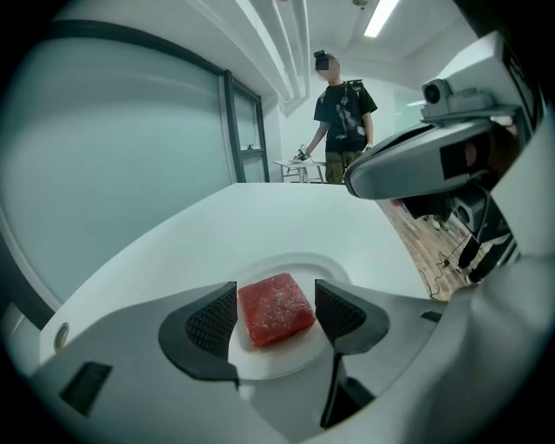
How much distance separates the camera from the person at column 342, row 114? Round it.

approximately 77 centimetres

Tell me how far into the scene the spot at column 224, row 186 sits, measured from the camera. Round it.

approximately 115 centimetres

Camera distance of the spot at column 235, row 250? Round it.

approximately 22 centimetres

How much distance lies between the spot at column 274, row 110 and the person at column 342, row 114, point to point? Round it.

approximately 118 centimetres

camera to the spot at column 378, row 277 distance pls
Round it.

approximately 15 centimetres

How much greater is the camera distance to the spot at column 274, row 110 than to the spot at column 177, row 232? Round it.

approximately 126 centimetres

